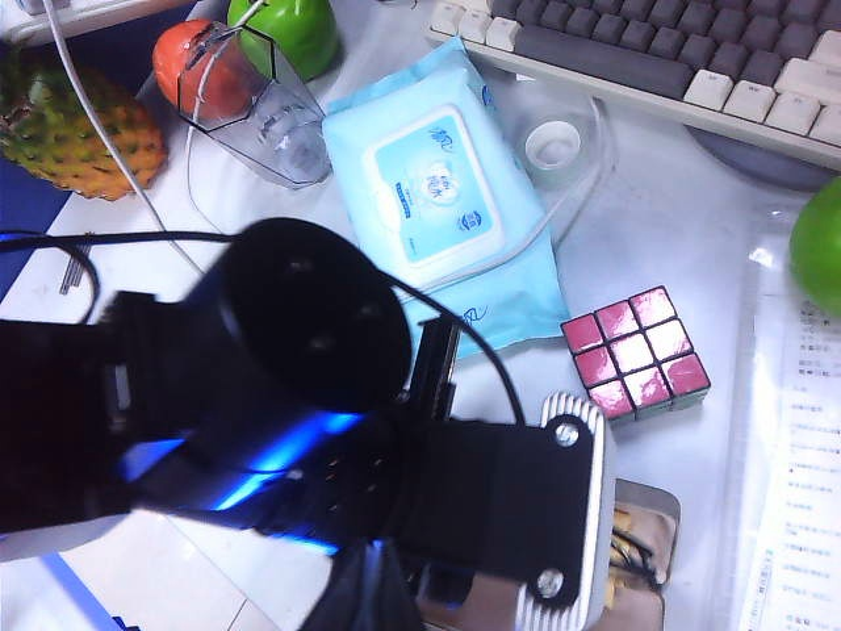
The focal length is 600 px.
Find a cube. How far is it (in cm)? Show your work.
Position in the image: (634, 352)
Opposite edges: (582, 381), (690, 339)
Size in the image = √((690 - 582)² + (381 - 339)²) = 116 px
Real size ≈ 5.7 cm
Distance from the camera = focal length × real size / size in the image = 600 × 5.7 / 116 = 29.5 cm
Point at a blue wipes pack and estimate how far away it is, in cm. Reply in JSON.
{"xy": [440, 184], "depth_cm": 39.2}
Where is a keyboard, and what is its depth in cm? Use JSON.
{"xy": [683, 59], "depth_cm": 36.1}
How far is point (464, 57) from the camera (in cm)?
41.8
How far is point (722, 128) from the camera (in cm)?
35.5
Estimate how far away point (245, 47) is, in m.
0.446
